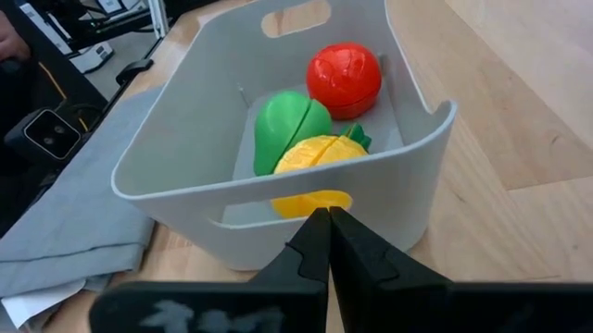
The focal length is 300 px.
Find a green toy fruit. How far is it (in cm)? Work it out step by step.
Pixel: (293, 119)
Edges: (255, 147), (319, 103)
Apparent size = √((319 - 255)² + (147 - 103)²) = 78 px
Physical size ≈ 4.6 cm
Depth = focal length × physical size / apparent size = 300 × 4.6 / 78 = 17.7 cm
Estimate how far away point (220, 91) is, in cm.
23.1
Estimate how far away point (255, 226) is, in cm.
12.1
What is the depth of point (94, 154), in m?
0.294
